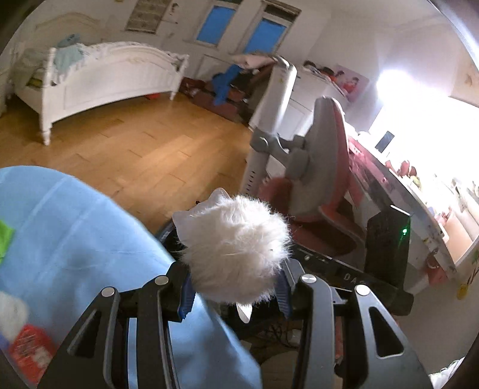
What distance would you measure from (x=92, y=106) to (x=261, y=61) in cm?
208.5

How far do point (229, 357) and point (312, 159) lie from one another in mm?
521

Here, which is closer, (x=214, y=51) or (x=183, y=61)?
(x=183, y=61)

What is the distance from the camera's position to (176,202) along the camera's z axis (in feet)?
3.20

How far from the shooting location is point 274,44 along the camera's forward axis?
2.34 metres

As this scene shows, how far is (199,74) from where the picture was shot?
278.3 centimetres

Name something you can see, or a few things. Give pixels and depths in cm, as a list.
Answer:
- white fluffy ball (236,251): 9.1 cm

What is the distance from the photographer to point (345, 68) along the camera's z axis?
180.9cm

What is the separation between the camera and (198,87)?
269.1 cm

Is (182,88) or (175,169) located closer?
(175,169)

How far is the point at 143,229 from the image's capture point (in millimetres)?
183

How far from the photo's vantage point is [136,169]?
3.334ft

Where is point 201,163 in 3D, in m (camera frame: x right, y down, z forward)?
(-0.288, -0.230, 1.361)

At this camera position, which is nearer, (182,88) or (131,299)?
(131,299)

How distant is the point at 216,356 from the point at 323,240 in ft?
1.72

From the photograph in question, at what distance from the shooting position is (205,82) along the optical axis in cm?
279.9

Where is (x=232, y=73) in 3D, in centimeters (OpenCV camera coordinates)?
(-8.3, -161.4, 207.1)

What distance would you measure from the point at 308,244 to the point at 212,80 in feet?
8.19
